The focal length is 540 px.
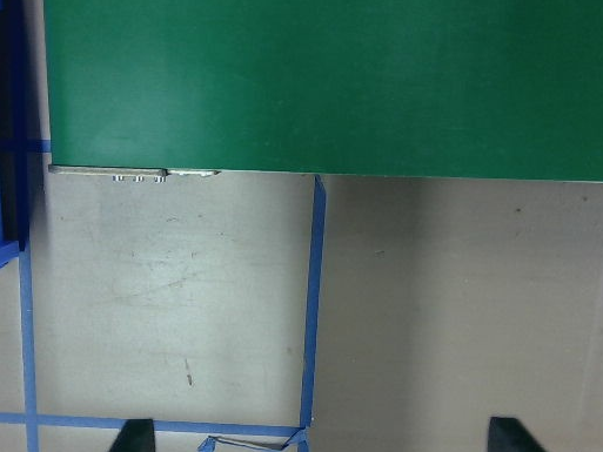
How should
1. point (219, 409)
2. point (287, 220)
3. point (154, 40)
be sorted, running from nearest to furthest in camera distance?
point (154, 40), point (287, 220), point (219, 409)

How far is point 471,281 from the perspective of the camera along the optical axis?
457 mm

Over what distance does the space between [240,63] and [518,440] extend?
286 mm

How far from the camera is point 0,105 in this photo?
420mm

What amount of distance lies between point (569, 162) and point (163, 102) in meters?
0.27

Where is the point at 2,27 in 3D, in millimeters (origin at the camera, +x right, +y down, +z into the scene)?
(-228, -152, 410)

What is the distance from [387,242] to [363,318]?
6.8 cm

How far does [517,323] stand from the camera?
1.524 ft

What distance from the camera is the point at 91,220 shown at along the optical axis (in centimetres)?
43.9

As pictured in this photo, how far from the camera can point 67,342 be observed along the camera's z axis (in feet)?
1.50

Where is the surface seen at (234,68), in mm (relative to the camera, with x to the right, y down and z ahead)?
(-43, -102, 353)

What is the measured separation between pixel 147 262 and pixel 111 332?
0.07m

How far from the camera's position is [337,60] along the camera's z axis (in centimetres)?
35.4

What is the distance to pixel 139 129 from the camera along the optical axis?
1.174 ft

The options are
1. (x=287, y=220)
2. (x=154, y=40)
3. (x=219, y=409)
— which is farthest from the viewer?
(x=219, y=409)

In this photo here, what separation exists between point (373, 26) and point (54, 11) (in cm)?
20.3

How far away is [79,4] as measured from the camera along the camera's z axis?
1.124 feet

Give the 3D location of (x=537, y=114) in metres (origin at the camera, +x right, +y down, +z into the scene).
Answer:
(0.155, -0.073, 0.363)

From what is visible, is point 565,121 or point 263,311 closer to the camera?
point 565,121

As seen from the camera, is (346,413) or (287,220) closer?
(287,220)

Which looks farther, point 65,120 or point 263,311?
point 263,311

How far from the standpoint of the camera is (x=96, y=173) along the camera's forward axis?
0.36 m

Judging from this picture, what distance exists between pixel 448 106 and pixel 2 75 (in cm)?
33.4
